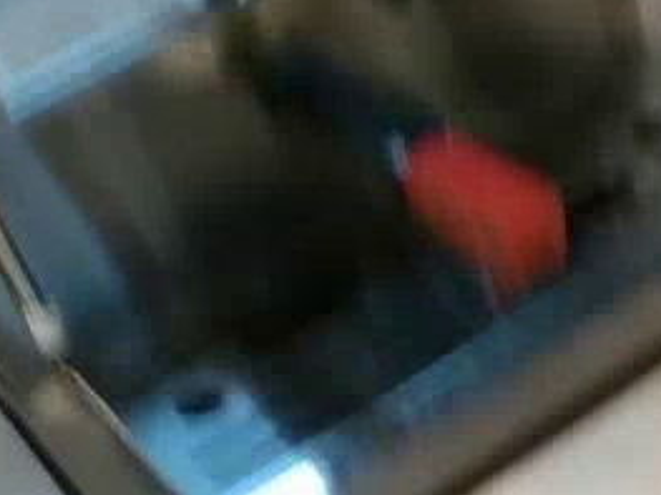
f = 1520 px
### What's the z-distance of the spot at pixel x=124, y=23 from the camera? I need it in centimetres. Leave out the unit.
42

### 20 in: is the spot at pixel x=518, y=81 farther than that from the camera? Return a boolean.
true

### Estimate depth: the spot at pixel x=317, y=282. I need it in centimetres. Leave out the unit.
61

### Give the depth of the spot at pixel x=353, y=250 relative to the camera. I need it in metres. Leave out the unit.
0.62

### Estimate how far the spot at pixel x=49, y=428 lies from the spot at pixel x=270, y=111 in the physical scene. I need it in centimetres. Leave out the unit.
15

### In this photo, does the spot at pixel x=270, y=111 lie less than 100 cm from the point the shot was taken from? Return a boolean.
true

